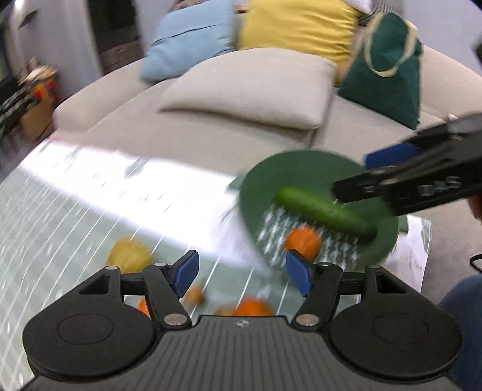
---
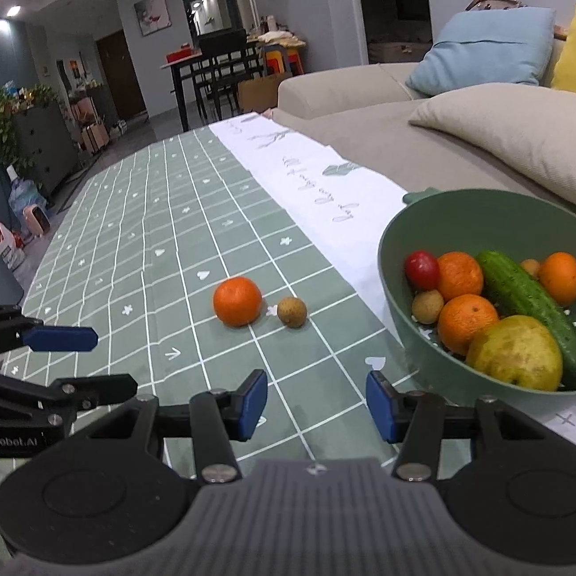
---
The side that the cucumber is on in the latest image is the right.
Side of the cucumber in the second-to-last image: right.
